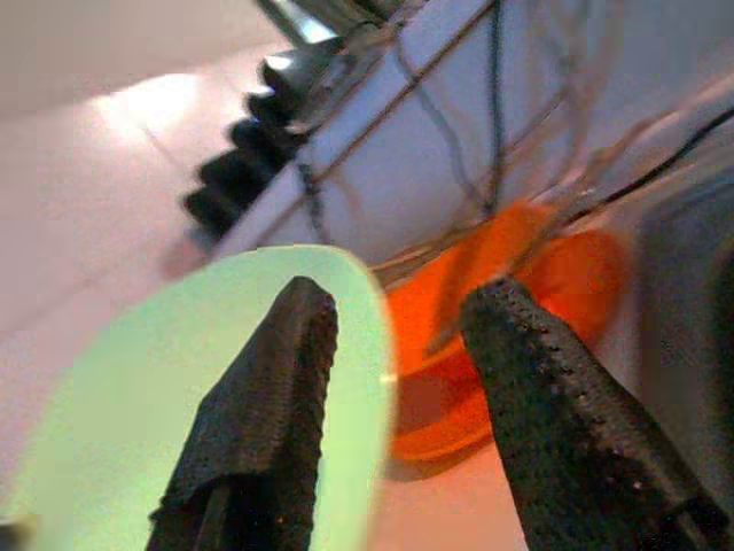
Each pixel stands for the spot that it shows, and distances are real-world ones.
Query: What distance separates the spot at pixel (143, 351) from the spot at pixel (218, 292)?
Result: 53 millimeters
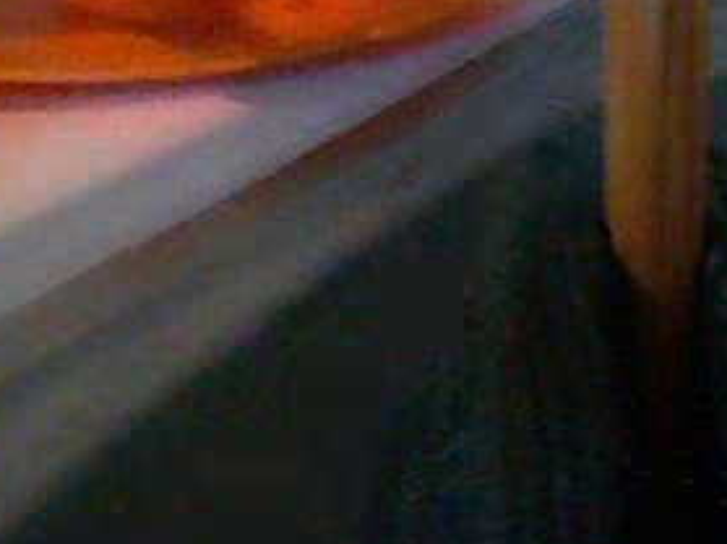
Query: What distance separates the spot at pixel (50, 363) from the spot at pixel (522, 396)?
Result: 160 millimeters
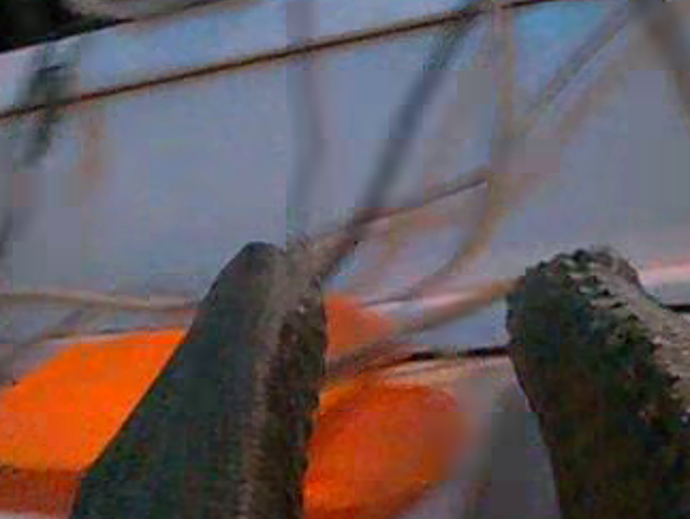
Query: What distance separates the spot at pixel (438, 498) from the spot at pixel (221, 338)?
Result: 287 millimeters
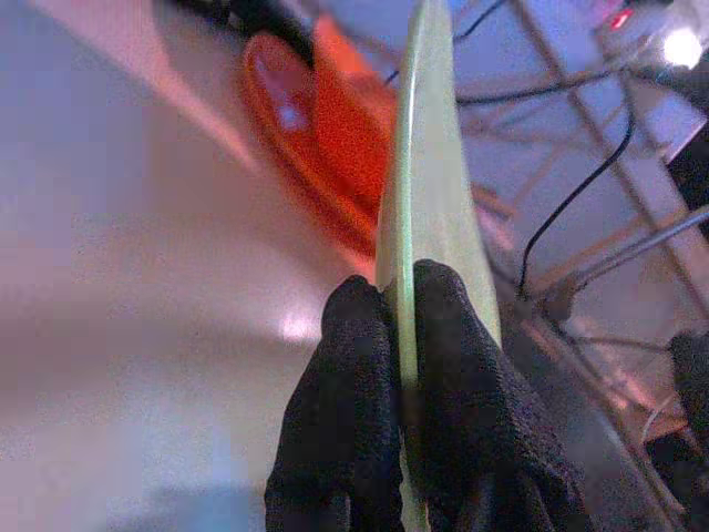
Query: What distance separates the spot at pixel (373, 375) from the spot at pixel (604, 140)?
Result: 546 millimeters
